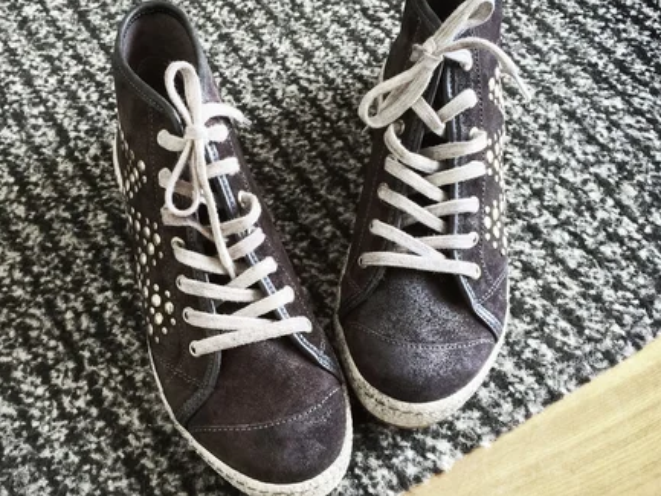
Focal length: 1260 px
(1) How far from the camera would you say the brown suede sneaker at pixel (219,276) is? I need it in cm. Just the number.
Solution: 65.3
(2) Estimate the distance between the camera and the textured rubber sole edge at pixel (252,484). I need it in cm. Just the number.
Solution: 62.4
